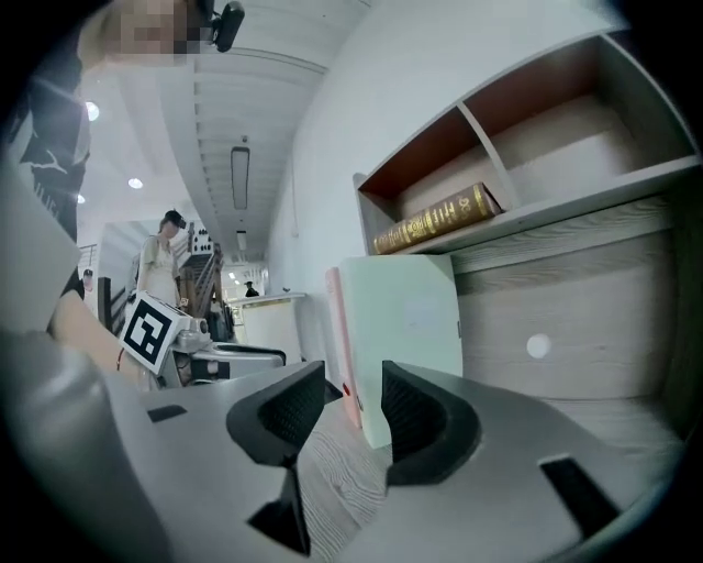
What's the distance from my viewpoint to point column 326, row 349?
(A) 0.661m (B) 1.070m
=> B
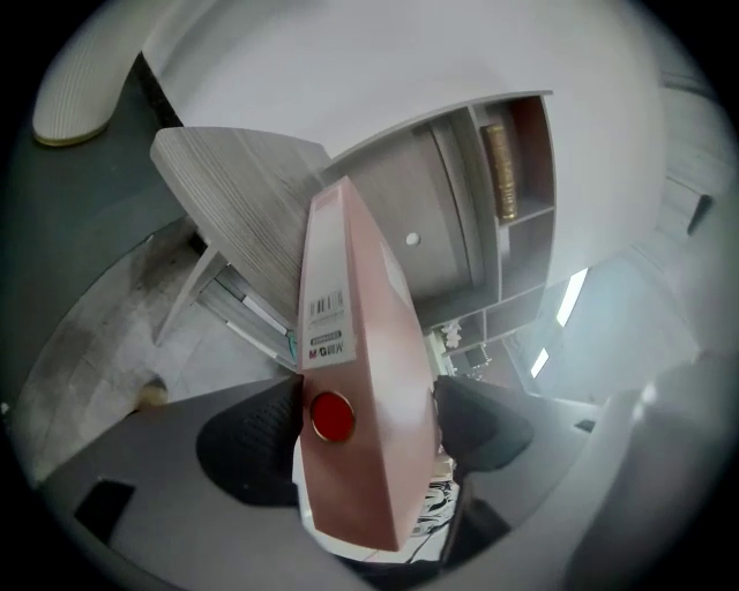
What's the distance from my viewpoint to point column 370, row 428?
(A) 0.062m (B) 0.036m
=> A
